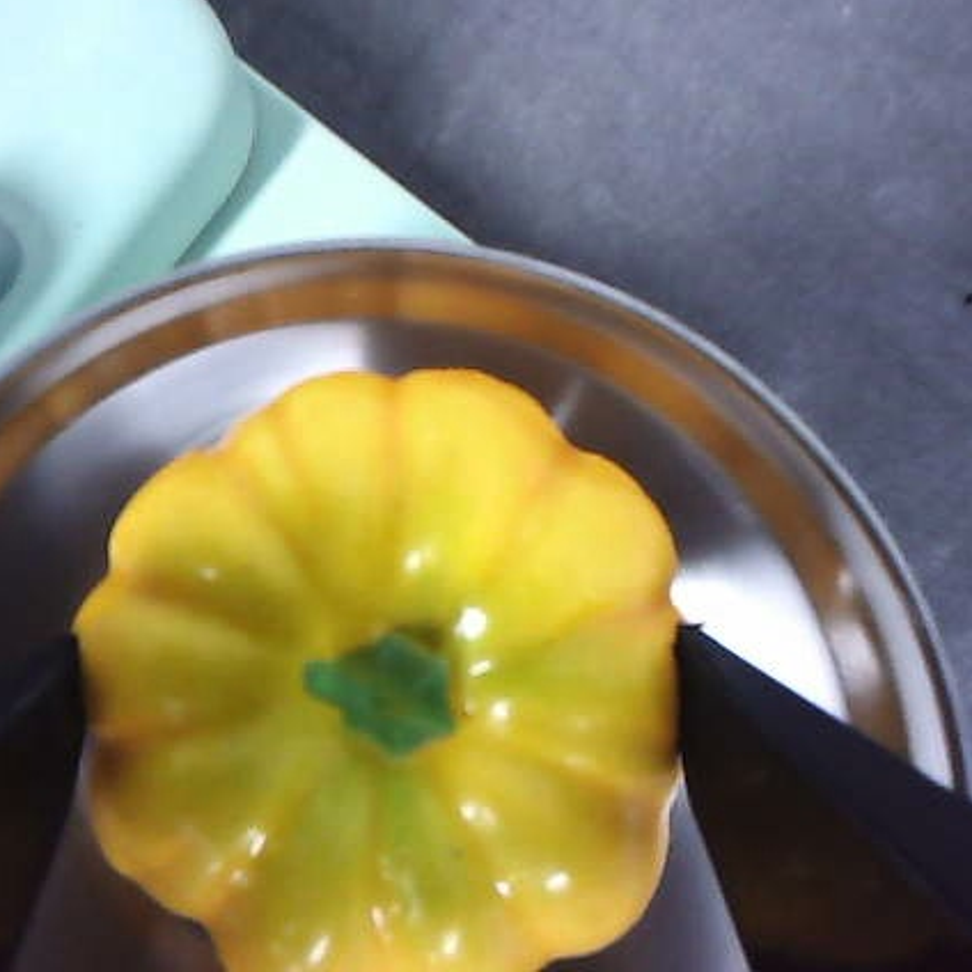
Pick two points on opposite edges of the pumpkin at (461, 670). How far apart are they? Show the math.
Actual span ≈ 6.1 cm
Endpoints: (85, 670), (672, 670)
Span in the image = 672 - 85 = 587 px
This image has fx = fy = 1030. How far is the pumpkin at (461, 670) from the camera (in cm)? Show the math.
Depth = focal length * actual span / span in the image = 1030 * 6.1 / 587 = 10.7 cm
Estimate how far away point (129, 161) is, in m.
0.193
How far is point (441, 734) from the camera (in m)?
0.101
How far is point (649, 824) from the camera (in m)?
0.103
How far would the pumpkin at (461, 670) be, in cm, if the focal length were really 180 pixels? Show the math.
Depth = focal length * actual span / span in the image = 180 * 6.1 / 587 = 1.9 cm
